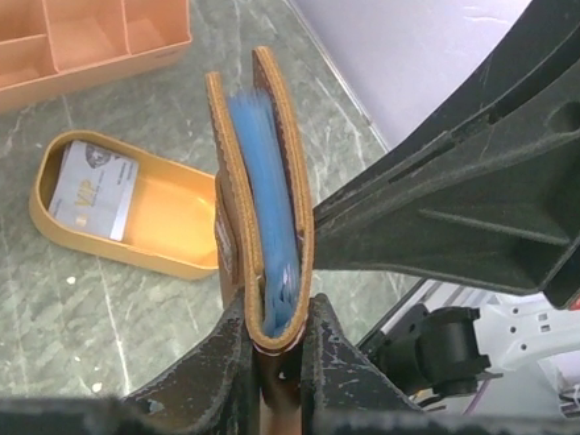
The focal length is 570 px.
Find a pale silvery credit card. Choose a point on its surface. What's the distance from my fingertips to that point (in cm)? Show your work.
Where the fingertips would meet: at (292, 297), depth: about 14.9 cm
Pale silvery credit card: at (90, 203), depth: about 49.8 cm
Ahead = object depth - fingertip depth = 49.8 - 14.9 = 34.9 cm
Right of the fingertips: about -19.2 cm
Down from the fingertips: about -4.1 cm
Total distance = sqrt(ahead^2 + right^2 + down^2) = sqrt(34.9^2 + (-19.2)^2 + (-4.1)^2) = 40.0 cm
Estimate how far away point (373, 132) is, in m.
0.828
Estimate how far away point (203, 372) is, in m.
0.088
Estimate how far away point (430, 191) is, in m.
0.155
